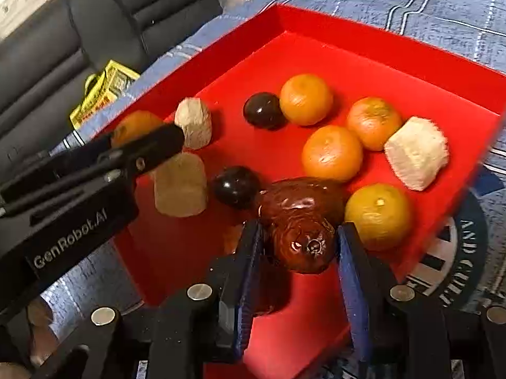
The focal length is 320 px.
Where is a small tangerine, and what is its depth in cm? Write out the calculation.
Position in the image: (377, 215)
Edges: (360, 188), (403, 241)
Size in pixels = sqrt((403 - 360)^2 + (241 - 188)^2) = 68 px
Actual size ≈ 3.2 cm
Depth = focal length * actual size / size in pixels = 320 * 3.2 / 68 = 15.1 cm
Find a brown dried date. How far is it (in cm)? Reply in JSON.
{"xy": [301, 239], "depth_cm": 10.9}
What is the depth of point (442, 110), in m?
0.204
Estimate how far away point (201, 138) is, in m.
0.227
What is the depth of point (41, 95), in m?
0.847
